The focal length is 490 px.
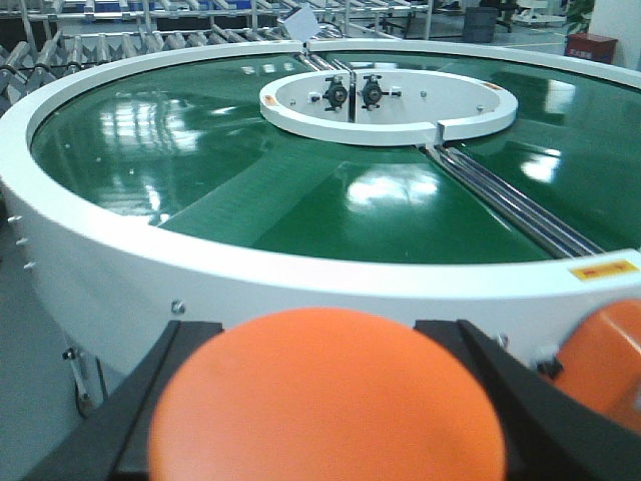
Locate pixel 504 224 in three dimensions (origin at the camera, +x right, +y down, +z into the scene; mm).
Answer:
(275, 1, 741)

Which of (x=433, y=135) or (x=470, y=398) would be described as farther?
(x=433, y=135)

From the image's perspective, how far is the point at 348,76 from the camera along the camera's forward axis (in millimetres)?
1452

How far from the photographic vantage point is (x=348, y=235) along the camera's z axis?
707mm

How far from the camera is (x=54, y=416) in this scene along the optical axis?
1.376 m

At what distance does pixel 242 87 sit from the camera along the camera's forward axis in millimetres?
1434

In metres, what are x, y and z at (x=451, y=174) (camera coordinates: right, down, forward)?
(0.241, -0.091, 0.910)

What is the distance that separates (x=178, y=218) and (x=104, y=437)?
682 mm

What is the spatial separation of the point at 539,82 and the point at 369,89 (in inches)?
21.17

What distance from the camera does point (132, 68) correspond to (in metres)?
1.532

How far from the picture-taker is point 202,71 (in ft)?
5.272

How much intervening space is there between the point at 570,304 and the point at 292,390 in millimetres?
519

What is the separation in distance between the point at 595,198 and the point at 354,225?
416 mm

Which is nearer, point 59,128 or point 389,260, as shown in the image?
point 389,260

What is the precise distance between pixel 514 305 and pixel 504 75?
1.293 m

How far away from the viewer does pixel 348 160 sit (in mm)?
956

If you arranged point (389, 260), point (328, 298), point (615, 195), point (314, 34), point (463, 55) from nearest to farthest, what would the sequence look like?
point (328, 298)
point (389, 260)
point (615, 195)
point (463, 55)
point (314, 34)

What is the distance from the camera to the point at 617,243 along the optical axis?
69.8 centimetres

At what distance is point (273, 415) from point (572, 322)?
53.7cm

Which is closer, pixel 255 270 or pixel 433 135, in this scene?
pixel 255 270

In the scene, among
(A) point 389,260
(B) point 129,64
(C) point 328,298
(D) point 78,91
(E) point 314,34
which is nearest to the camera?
(C) point 328,298

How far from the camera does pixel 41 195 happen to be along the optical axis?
27.57 inches

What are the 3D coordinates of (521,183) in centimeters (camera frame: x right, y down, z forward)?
(35.4, -7.1, 87.4)
